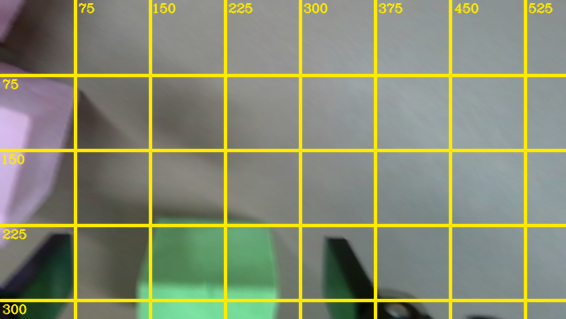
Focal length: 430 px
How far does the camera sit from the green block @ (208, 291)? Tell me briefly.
About 18 cm.
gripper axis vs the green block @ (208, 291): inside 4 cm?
yep
